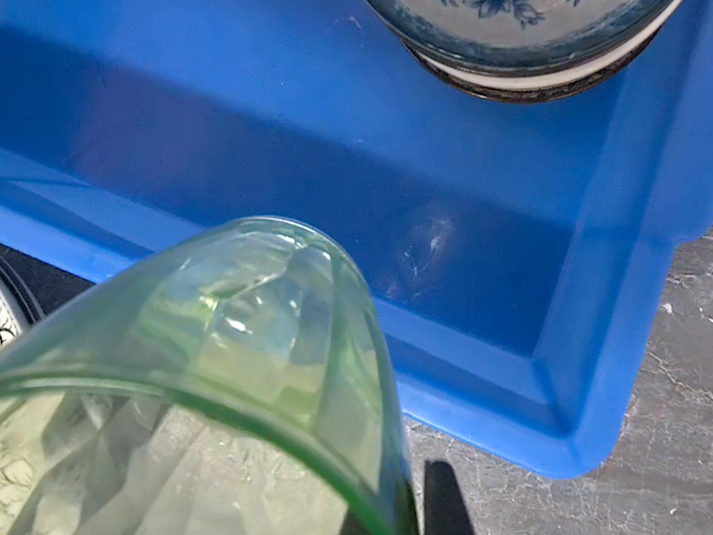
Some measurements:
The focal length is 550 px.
depth at the surface at [220, 211]: 29.1 cm
depth reading for the surface at [74, 336]: 8.2 cm
camera range to the surface at [90, 149]: 30.7 cm
direct distance the surface at [90, 149]–the surface at [397, 260]: 17.7 cm
estimated depth of the surface at [29, 354]: 8.0 cm
